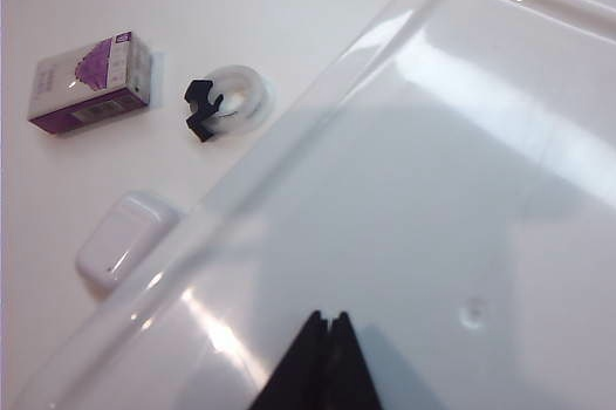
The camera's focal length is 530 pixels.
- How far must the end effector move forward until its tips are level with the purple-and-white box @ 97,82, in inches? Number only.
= 10.3
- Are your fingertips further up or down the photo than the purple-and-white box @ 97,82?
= down
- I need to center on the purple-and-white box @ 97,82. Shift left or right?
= left
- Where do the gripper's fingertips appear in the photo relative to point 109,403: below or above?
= above
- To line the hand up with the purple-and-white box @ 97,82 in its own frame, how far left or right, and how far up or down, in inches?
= left: 7.5; down: 3.3
